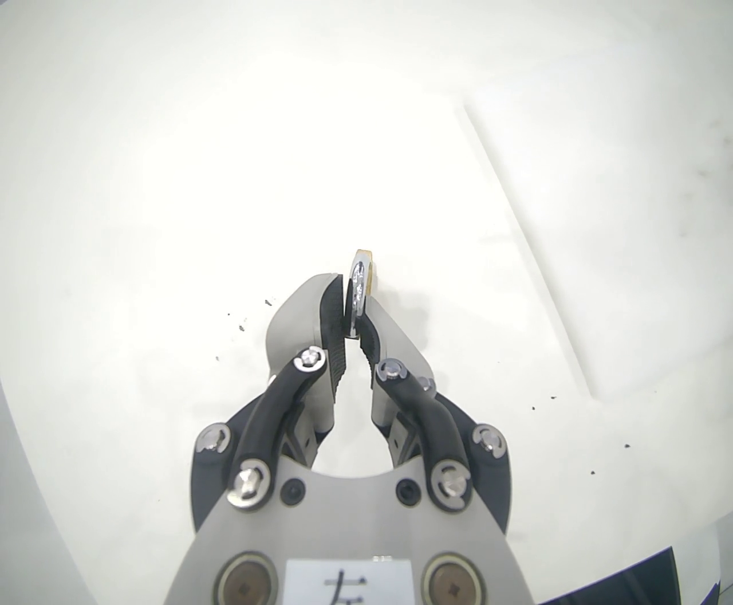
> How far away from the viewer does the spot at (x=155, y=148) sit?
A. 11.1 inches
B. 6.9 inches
B
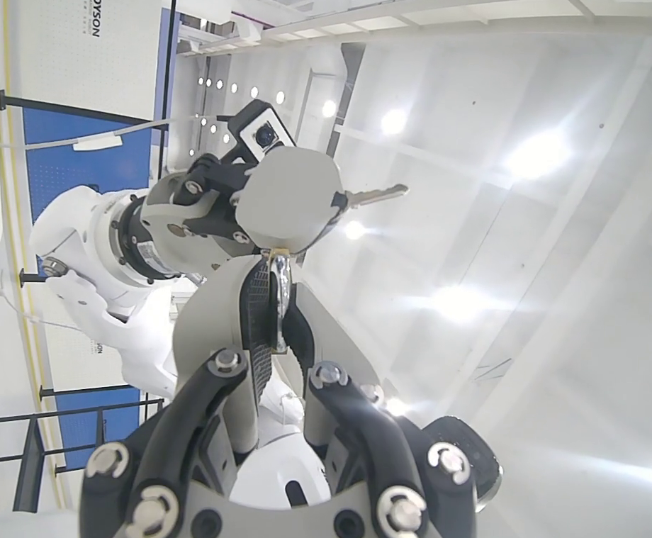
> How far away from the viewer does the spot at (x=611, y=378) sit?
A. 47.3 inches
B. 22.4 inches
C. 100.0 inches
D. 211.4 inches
C
